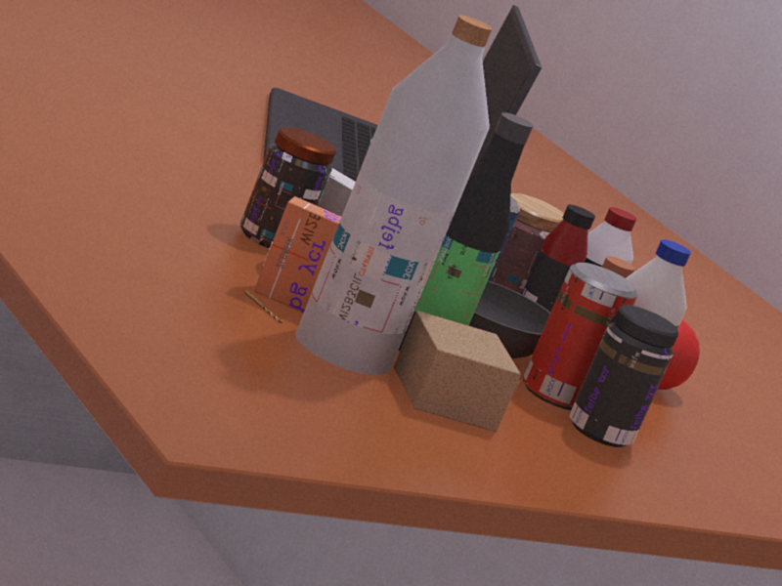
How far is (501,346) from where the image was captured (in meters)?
2.089

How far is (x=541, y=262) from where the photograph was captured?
236.7cm

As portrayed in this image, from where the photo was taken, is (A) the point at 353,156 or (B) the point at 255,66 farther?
(B) the point at 255,66

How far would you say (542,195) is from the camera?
9.585ft

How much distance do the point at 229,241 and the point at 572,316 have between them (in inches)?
13.46

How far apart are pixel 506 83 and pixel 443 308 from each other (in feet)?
1.886

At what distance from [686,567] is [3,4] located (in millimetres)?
1049

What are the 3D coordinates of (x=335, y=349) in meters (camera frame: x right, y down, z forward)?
(-0.047, 0.048, 2.053)

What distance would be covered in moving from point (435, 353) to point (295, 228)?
20.3 cm

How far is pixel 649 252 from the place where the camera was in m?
2.860

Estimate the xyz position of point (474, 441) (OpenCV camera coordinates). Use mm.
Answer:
(70, 124, 2009)

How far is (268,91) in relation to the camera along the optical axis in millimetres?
2890

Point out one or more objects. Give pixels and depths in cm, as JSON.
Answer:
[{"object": "bottle", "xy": [559, 256], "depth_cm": 235.5}]

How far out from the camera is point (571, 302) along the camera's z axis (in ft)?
7.074

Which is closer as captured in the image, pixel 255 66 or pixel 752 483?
pixel 752 483

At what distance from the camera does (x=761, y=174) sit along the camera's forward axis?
9.488ft

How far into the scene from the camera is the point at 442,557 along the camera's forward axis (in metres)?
3.294
